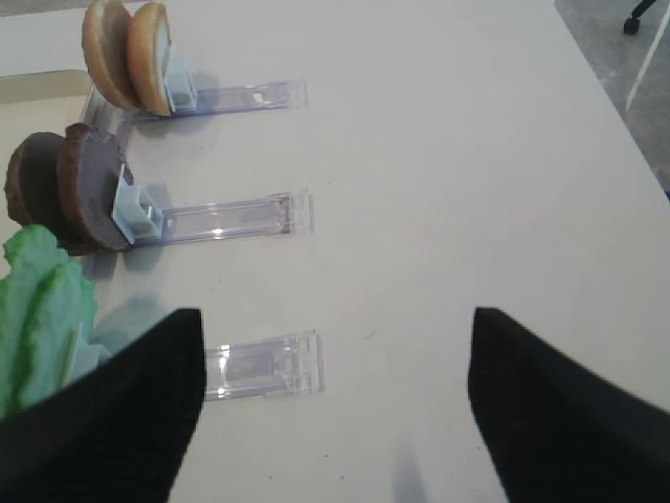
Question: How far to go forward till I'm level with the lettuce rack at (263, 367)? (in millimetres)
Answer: 154 mm

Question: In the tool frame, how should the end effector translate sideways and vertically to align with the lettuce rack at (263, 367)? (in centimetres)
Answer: Left by 4.4 cm, down by 12.0 cm

